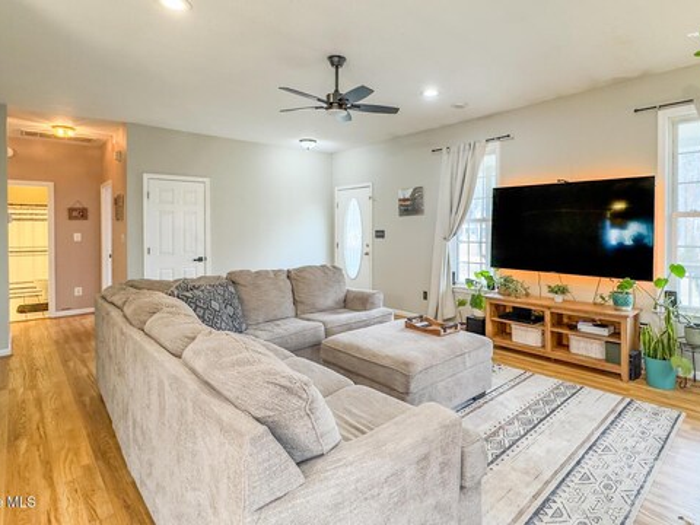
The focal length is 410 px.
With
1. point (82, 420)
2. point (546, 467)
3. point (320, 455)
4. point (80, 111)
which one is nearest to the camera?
point (320, 455)

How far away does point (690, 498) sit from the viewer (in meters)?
1.79

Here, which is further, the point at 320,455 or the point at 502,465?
the point at 502,465

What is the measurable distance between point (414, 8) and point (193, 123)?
3.63 m

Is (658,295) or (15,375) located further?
(15,375)

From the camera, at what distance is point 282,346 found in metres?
3.40

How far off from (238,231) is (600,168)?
4800mm

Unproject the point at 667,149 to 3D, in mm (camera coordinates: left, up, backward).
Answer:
(-2764, 985, -3282)

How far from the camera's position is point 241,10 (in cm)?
267

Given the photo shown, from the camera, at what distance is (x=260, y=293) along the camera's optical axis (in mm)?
3790

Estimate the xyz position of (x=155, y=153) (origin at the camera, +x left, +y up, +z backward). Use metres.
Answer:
(2.48, 1.40, -5.56)

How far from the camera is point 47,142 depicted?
6580mm

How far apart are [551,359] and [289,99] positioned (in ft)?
12.2

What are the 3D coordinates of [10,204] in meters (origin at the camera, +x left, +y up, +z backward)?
(5.86, 1.00, -7.79)

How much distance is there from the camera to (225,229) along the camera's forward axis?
6143mm

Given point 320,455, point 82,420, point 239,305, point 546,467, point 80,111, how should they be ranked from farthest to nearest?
point 80,111 → point 239,305 → point 82,420 → point 546,467 → point 320,455

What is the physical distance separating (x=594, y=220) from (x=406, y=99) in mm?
2226

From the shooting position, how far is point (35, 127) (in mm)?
5787

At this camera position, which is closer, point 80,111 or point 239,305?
point 239,305

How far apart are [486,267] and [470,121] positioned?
1804 mm

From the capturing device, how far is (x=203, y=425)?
125 cm

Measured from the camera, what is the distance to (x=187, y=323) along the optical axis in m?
1.91

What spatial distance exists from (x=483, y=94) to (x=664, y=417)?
125 inches
